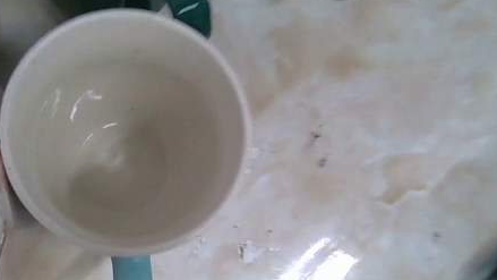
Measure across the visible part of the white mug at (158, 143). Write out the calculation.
Actual size ≈ 7.9 cm
Edge pixels: (46, 226), (239, 85)
Size in pixels = √((239 - 46)² + (226 - 85)²) = 239 px
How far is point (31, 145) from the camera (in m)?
0.16
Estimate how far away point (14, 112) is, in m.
0.14
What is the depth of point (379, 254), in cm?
26.7
